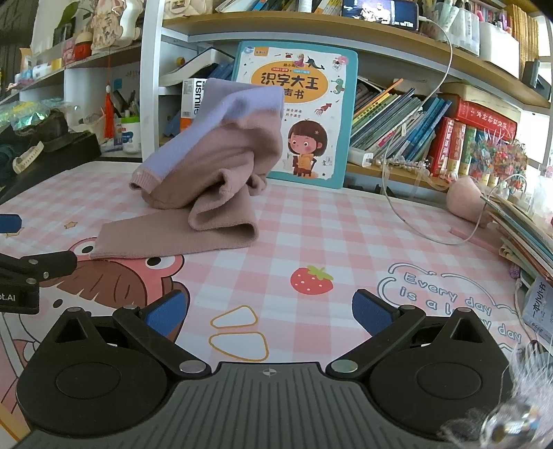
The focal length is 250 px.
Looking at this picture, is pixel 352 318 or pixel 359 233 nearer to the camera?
pixel 352 318

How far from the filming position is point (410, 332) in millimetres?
66

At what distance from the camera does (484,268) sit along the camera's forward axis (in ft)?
0.82

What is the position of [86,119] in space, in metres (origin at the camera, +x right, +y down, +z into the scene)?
(-0.606, -0.370, 0.650)

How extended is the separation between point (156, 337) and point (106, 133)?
66.8 cm

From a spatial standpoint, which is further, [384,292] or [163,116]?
[163,116]

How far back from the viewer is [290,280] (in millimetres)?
222

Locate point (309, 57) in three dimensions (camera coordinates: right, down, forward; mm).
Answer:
(80, -332, 412)

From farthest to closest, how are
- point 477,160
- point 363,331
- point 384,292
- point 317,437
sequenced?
point 477,160 > point 384,292 > point 363,331 > point 317,437

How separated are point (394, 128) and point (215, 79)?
0.37 m

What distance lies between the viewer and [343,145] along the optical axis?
17.11 inches

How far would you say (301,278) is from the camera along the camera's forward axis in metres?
0.23

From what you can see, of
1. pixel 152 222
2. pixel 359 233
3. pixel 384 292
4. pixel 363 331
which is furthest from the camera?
pixel 359 233

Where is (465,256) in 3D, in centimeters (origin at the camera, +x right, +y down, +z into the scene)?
(26.9, 3.6, 27.4)

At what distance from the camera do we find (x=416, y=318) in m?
0.07

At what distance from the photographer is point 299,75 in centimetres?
42.4

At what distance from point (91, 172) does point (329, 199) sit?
0.50 m

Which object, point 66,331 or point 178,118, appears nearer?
point 66,331

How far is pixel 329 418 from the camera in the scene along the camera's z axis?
0.04m

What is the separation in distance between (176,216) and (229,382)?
0.26 metres

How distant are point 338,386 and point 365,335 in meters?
0.14

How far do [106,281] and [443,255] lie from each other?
376 mm

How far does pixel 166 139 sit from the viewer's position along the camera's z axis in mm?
542
